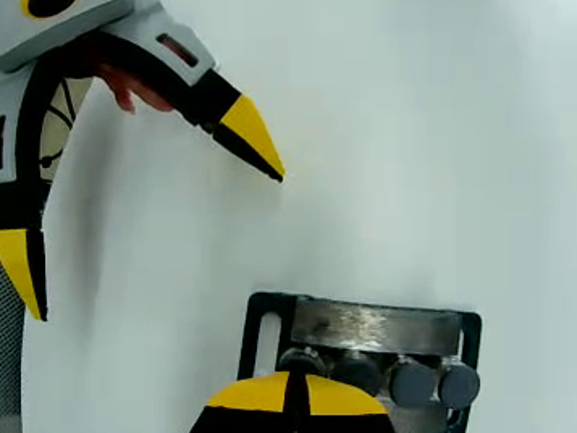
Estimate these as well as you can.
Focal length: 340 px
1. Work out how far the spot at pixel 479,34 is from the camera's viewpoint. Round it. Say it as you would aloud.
Nine inches.
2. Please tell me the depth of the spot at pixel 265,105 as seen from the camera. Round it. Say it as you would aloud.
Nine inches.
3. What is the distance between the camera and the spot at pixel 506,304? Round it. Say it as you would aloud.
Seven inches.
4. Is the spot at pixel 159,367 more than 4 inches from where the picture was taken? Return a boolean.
True
